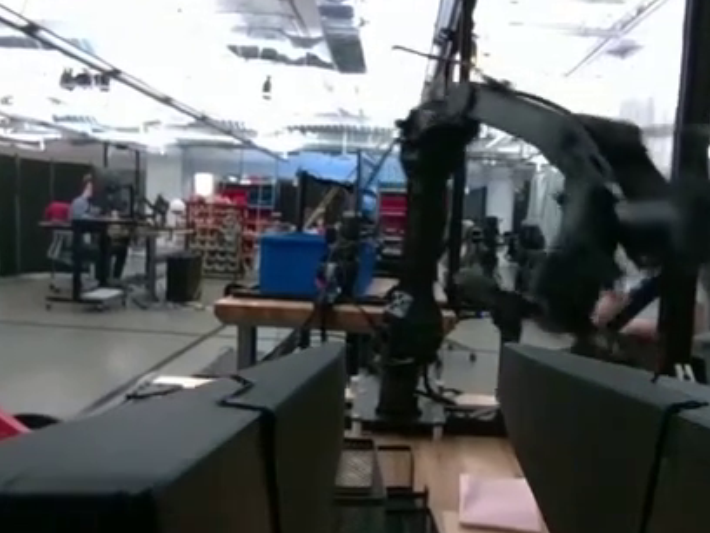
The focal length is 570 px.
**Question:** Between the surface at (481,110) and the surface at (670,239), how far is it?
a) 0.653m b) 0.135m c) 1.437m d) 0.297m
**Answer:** d) 0.297m

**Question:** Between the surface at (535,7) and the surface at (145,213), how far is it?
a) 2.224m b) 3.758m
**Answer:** b) 3.758m

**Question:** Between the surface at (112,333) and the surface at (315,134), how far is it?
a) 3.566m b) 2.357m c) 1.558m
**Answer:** b) 2.357m

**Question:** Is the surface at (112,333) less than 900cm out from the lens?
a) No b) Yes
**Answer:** b) Yes

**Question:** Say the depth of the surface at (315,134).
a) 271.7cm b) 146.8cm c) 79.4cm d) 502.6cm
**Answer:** d) 502.6cm

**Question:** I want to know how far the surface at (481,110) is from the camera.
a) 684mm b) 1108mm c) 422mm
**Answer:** a) 684mm

